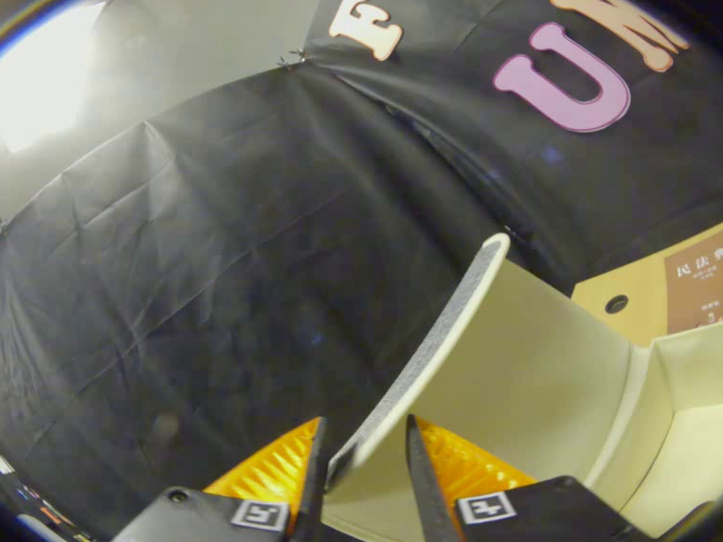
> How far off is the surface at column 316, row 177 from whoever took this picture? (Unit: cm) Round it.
78 cm
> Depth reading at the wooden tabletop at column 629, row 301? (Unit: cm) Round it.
47 cm
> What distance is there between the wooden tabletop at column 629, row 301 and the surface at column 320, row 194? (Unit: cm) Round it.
78 cm
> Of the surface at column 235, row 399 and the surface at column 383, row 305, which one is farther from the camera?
the surface at column 383, row 305
